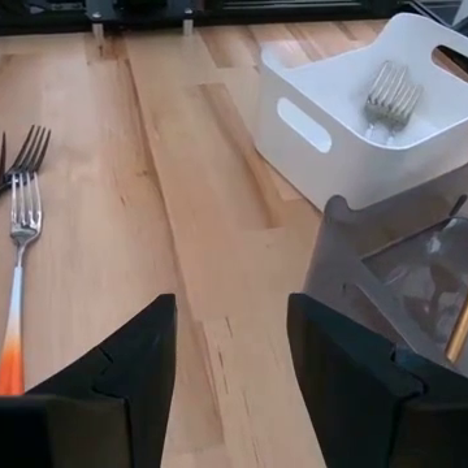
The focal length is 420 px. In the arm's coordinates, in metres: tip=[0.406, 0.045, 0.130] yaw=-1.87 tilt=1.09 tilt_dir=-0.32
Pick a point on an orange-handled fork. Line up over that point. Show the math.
Orange-handled fork: at (393, 95)
Going straight down, the gripper lands at: (204, 458)
Error right in the image ≈ 0.177 m
Error up in the image ≈ 0.302 m
Image right, in the arm's axes = (cos(yaw), sin(yaw)) = (cos(-1.87), sin(-1.87)) = (-0.295, -0.956)
Image up, in the arm's axes = (-sin(yaw), cos(yaw)) = (0.956, -0.295)
Move = error right · image right + error up · image up = 0.177 · (-0.295, -0.956) + 0.302 · (0.956, -0.295) = (0.236, -0.258) m
Goal = tip + move = (0.406, 0.045) + (0.236, -0.258) = (0.642, -0.213) m
Distance to move = √(0.236² + (-0.258)²) = 0.350 m
Lined up before the move (within 0.02 m)? 0.350 ≥ 0.02, so no
